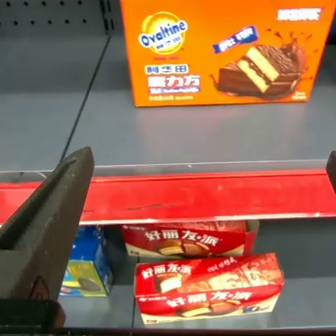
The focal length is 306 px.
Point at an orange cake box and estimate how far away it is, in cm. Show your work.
Pixel: (226, 51)
Edge pixels: (126, 53), (322, 53)
Span in the image = 322 − 126 = 196 px
Real span ≈ 17.8 cm
Distance from the camera = focal length × real span / span in the image = 306 × 17.8 / 196 = 27.8 cm
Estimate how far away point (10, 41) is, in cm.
42.5
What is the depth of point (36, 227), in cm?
8.2
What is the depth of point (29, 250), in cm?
7.4
